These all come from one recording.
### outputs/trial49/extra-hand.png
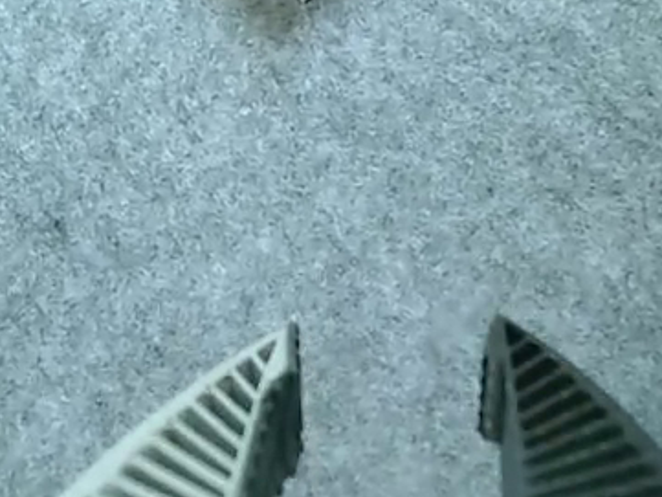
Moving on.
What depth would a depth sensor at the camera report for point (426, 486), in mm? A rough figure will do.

225

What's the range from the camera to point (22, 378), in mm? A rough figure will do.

253

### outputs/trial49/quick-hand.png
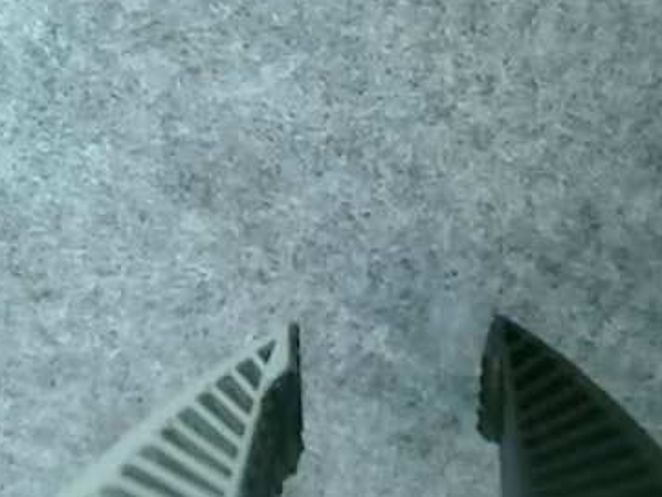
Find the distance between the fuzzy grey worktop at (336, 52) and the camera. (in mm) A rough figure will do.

153

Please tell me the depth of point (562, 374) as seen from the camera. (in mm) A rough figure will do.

113

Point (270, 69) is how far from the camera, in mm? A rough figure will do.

153

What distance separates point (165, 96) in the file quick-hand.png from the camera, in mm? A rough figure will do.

154

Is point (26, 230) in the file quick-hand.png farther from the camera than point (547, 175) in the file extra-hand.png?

No

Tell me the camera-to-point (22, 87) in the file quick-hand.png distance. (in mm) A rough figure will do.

154

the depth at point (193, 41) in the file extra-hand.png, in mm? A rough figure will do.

260

